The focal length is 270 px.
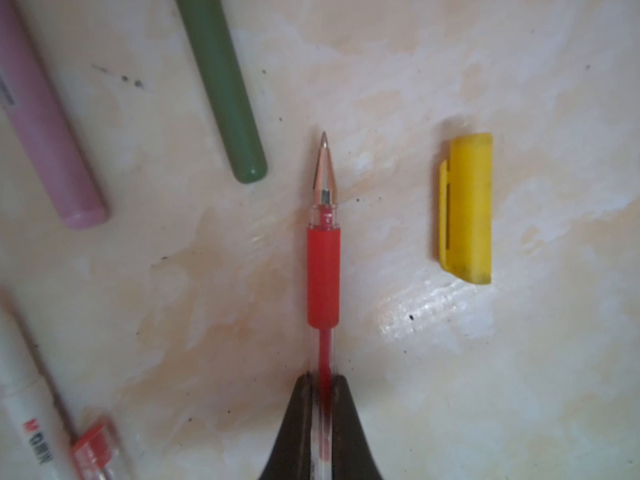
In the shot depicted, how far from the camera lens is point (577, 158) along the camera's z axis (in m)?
0.087

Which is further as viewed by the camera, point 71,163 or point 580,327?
point 580,327

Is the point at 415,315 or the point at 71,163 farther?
the point at 415,315

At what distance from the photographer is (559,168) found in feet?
0.286

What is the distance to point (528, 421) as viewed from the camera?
10.6 cm

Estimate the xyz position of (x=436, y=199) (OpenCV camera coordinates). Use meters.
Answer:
(0.038, -0.012, 0.087)

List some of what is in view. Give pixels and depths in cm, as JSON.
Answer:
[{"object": "white pen", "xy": [12, 374], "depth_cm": 8.6}, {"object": "red cap", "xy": [93, 451], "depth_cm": 9.4}, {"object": "yellow pen cap", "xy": [466, 208], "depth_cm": 7.9}, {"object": "red pen", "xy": [323, 274], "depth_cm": 8.1}]

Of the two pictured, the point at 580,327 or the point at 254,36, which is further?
the point at 580,327

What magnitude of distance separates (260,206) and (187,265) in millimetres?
30

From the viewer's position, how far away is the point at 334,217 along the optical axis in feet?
0.267

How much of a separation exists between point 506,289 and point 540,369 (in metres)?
0.034

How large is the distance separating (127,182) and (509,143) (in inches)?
4.71

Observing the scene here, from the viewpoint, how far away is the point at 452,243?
83 mm

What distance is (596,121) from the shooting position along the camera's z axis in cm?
8.5

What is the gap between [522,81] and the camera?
8.1 centimetres

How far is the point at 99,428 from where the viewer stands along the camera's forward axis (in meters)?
0.096

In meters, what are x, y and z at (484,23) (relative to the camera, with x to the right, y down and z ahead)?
(0.048, -0.059, 0.078)
